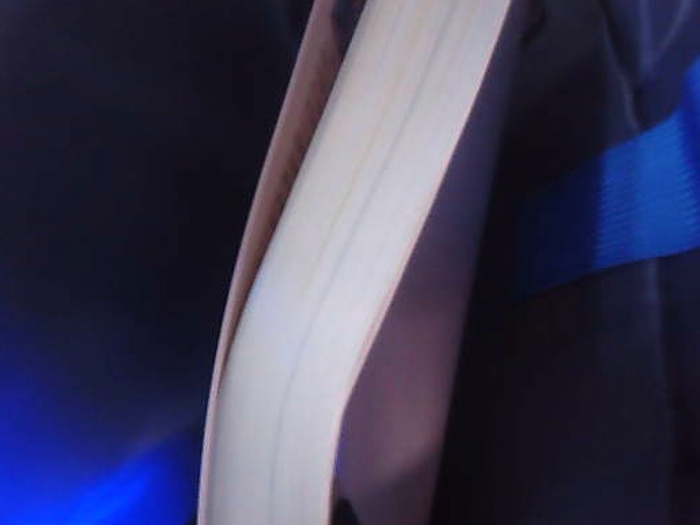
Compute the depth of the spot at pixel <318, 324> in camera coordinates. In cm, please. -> 12.2 cm
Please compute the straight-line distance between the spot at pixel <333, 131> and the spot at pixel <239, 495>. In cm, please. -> 7.5 cm
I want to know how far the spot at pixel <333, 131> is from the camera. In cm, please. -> 13.1 cm
